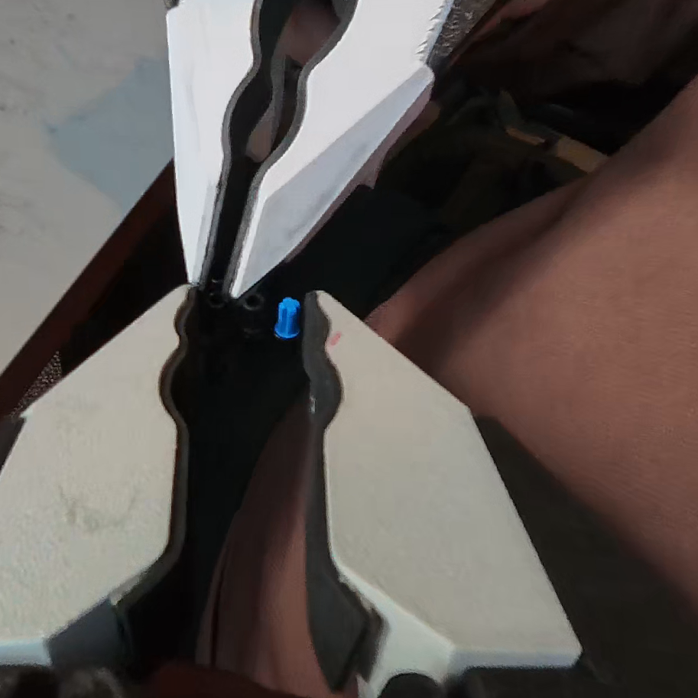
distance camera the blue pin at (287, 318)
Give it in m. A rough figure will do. 0.14 m
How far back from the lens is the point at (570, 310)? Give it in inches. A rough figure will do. 7 in
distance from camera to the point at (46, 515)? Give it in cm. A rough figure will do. 7 cm
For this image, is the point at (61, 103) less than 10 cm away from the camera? No
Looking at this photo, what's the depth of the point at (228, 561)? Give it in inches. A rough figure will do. 9 in
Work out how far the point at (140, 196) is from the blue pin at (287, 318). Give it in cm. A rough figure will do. 7 cm
